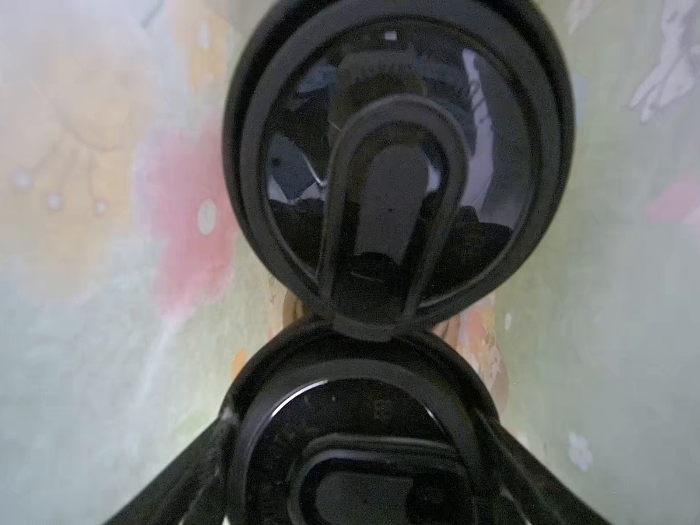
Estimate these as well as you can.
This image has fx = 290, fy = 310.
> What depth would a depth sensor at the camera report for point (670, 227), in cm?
18.8
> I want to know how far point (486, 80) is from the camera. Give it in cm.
6.8
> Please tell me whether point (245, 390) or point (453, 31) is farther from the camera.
point (245, 390)
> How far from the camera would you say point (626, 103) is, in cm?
16.5
